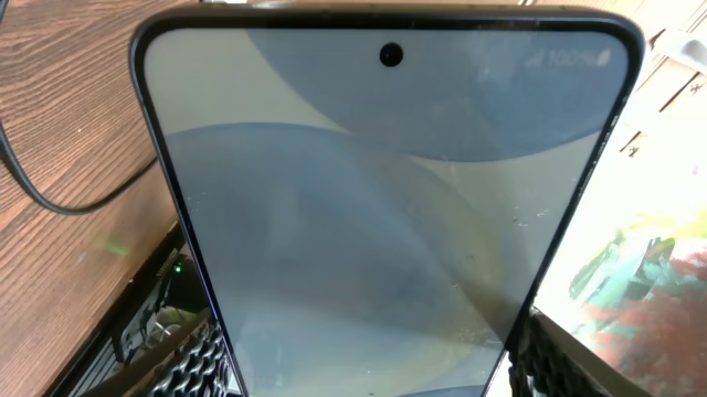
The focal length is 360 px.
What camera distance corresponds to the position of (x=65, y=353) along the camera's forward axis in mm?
326

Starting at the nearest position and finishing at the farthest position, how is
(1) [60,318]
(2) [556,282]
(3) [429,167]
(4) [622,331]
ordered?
(3) [429,167] → (1) [60,318] → (2) [556,282] → (4) [622,331]

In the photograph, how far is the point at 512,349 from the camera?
3.67 inches

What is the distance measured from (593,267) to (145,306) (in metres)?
1.237

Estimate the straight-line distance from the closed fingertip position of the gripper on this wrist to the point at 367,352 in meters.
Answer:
0.009

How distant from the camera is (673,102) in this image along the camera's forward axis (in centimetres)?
77.4

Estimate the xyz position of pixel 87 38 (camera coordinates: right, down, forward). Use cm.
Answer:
(-17.1, -10.4, 22.8)

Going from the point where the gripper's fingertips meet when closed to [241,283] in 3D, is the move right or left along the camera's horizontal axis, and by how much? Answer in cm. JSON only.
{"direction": "left", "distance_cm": 2.5}

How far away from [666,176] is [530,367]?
1.097 m

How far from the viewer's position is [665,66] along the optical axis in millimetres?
731

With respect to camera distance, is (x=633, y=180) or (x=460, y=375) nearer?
(x=460, y=375)

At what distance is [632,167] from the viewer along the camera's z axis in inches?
34.92

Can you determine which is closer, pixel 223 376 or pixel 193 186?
pixel 193 186

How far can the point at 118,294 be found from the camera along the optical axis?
388 mm

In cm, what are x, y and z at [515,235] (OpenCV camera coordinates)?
(3.3, 0.7, 7.4)

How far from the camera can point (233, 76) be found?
5.6cm

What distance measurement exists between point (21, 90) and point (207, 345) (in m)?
0.207

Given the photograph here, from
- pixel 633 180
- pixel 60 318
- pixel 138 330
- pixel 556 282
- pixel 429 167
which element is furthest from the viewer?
pixel 556 282

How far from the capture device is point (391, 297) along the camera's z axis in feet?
0.274

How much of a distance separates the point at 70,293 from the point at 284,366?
302mm

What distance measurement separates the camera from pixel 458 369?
10.0cm

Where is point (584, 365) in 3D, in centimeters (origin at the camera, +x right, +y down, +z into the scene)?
(4.9, 3.5, 7.5)

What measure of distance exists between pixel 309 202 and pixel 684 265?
56.68 inches

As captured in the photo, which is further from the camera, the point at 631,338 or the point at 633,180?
the point at 631,338

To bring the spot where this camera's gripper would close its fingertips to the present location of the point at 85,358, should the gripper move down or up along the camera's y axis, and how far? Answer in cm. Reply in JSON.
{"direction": "down", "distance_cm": 12.5}

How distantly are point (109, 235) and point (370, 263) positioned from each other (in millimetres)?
346

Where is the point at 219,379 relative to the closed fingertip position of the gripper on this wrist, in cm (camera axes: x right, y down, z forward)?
(-3.5, 1.5, 0.0)
